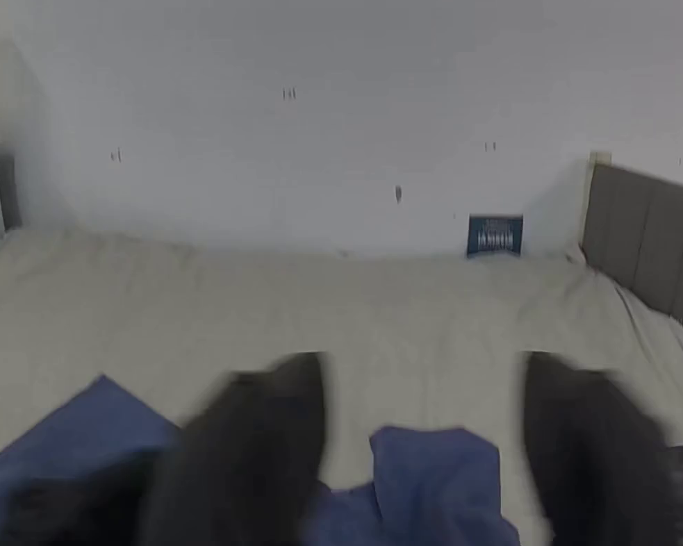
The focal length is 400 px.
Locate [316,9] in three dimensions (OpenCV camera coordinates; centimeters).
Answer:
(-10.6, -74.1, 96.2)

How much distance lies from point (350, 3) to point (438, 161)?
53.9 cm

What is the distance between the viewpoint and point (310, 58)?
1.022 m

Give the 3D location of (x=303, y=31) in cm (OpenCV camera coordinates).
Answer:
(-13.8, -68.0, 99.3)

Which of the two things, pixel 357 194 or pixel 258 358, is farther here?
pixel 357 194

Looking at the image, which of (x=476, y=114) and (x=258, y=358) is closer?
(x=258, y=358)

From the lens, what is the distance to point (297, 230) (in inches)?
48.30

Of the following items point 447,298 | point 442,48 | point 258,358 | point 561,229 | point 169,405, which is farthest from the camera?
point 561,229

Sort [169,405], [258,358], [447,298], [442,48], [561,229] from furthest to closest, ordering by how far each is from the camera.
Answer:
[561,229] > [442,48] > [447,298] > [258,358] > [169,405]

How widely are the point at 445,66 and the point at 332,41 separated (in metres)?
0.338

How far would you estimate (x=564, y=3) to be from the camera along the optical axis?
846 mm

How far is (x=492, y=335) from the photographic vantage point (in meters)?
0.713

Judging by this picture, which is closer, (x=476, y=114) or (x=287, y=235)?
(x=476, y=114)

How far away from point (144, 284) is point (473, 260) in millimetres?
887

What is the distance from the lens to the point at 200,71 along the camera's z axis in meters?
1.074

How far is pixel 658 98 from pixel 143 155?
175.1 centimetres

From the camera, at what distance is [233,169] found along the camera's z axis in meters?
1.177

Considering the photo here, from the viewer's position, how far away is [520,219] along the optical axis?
1.132 m

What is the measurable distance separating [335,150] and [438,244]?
1.401ft

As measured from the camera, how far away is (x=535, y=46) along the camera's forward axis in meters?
0.916

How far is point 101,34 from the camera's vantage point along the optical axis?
1059 mm

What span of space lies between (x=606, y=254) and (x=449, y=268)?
430 mm

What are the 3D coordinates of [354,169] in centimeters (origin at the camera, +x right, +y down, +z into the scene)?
(3.3, -30.1, 113.4)
